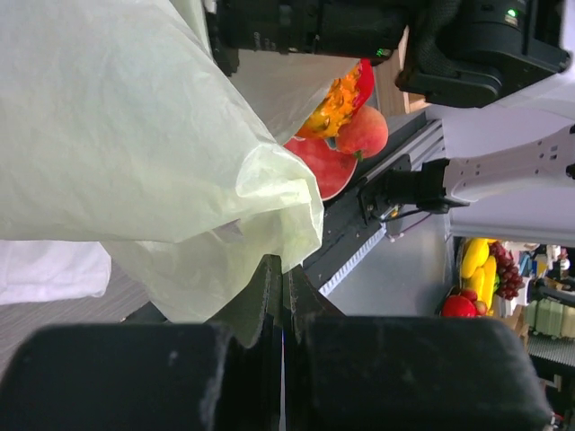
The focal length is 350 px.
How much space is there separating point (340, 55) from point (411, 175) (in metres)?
0.44

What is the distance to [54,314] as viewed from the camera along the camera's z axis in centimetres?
28.5

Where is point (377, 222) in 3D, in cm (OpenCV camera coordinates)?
(16.5, 0.9, 65.2)

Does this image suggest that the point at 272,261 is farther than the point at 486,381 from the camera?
Yes

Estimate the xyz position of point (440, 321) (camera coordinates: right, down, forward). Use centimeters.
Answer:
(1.5, 1.0, 3.5)

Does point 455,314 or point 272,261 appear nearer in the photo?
point 272,261

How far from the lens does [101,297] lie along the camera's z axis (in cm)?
31.2

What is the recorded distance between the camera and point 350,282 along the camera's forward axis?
608mm

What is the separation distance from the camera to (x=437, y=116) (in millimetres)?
862

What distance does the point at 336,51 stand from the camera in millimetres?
216

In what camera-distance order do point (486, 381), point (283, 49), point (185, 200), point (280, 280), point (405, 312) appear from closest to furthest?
point (486, 381), point (280, 280), point (185, 200), point (283, 49), point (405, 312)

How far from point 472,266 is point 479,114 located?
40.1 centimetres

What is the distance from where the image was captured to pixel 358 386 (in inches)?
1.20

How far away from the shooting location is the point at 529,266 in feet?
4.53

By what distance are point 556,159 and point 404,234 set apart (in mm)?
373

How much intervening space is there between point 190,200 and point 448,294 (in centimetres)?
96.2

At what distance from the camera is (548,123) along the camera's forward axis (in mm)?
731
